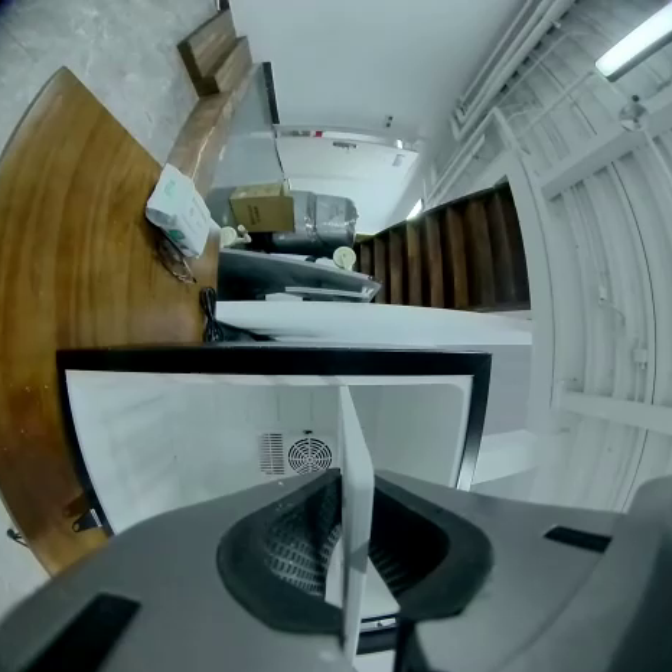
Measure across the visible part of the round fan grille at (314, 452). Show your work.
Physical span ≈ 7.9 cm
Opposite edges: (289, 458), (329, 450)
Span in the image = sqrt((329 - 289)^2 + (458 - 450)^2) = 41 px
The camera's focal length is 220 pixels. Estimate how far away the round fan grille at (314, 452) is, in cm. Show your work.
Depth = focal length * physical span / span in the image = 220 * 7.9 / 41 = 42.4 cm
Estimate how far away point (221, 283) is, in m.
1.40
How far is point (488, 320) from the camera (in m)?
1.36
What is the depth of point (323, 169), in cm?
276.7
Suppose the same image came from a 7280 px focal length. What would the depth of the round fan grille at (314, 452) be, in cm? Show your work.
Depth = focal length * physical span / span in the image = 7280 * 7.9 / 41 = 1402.7 cm
